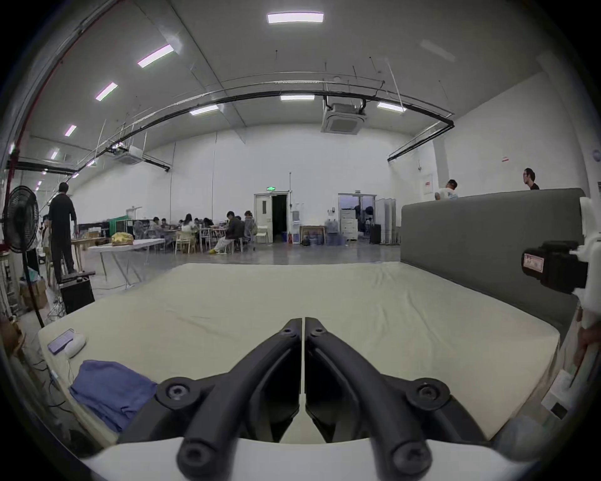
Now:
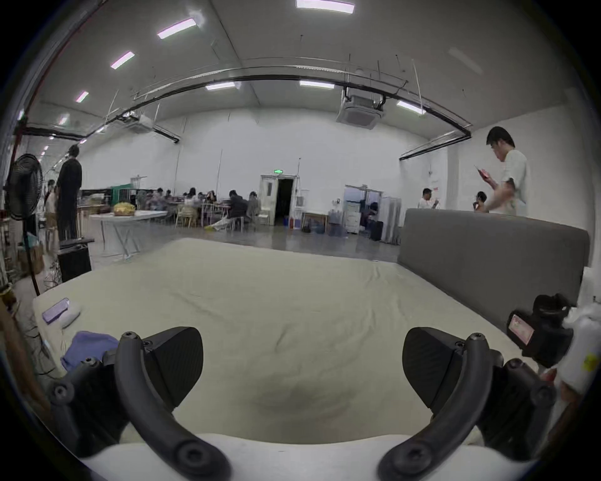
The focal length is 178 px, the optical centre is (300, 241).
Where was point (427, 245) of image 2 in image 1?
[427, 237]
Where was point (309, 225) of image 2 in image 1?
[307, 238]
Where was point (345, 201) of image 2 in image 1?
[340, 209]
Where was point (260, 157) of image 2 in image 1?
[251, 177]
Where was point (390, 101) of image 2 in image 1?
[371, 104]
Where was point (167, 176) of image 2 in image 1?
[162, 205]
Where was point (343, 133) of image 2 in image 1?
[329, 142]
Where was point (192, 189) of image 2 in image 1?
[188, 215]
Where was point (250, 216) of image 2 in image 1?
[248, 236]
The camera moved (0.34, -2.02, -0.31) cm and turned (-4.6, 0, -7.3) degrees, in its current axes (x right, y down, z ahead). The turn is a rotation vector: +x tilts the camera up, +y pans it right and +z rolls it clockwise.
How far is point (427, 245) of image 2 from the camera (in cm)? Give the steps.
Match in image 1: (427, 237)
Lens distortion: too large to triangulate
Depth ≈ 107.2 cm
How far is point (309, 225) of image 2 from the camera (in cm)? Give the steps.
Match in image 1: (307, 238)
Lens distortion: small
Corrected for the turn = (307, 238) rotated by (4.6, 0, 7.3) degrees = (308, 225)
Disparity in x = 308 - 309 = -1 px, too small to triangulate
Depth ≈ 675.2 cm
